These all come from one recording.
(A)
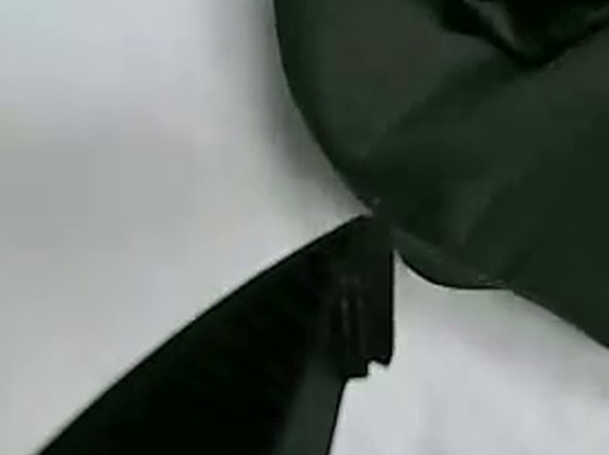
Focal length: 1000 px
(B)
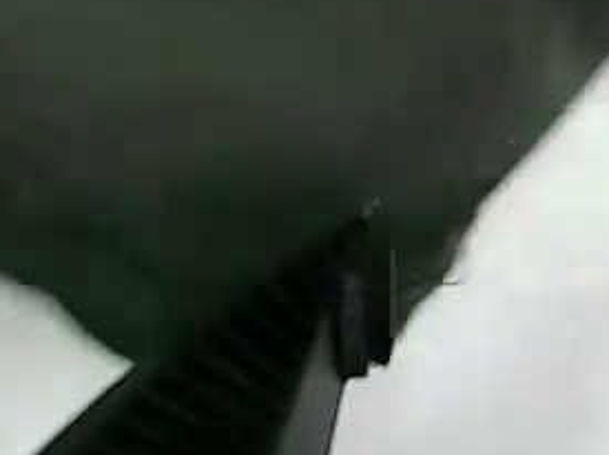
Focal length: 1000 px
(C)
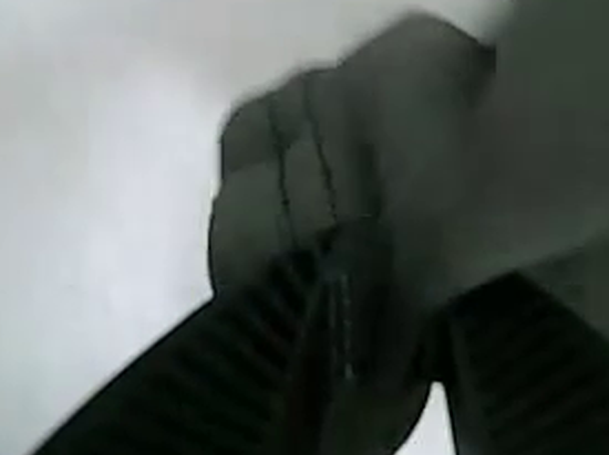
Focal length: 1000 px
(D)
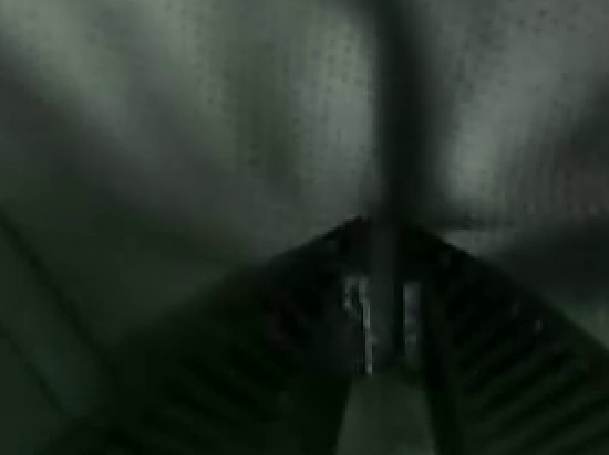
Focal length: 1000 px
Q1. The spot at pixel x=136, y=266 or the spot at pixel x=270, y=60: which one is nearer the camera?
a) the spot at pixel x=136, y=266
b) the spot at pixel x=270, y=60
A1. b

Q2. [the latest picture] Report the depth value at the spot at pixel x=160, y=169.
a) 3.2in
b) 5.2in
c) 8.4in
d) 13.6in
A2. b

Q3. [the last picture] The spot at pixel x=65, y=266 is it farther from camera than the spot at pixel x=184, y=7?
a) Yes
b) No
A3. a

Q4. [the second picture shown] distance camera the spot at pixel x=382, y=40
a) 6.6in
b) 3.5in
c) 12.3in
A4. a

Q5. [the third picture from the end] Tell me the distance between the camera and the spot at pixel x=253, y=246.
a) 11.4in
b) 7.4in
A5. b

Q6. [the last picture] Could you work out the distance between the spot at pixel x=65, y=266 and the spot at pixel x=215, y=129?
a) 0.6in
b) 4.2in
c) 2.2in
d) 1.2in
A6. d

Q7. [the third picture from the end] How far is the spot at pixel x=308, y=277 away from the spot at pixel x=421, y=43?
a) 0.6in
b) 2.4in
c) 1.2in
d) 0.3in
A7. b

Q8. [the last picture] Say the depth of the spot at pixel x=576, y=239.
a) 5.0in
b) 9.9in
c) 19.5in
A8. a

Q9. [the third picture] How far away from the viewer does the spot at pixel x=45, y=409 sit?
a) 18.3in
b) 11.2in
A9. b

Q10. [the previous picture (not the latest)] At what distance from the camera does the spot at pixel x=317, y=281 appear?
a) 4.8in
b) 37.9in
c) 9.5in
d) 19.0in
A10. a

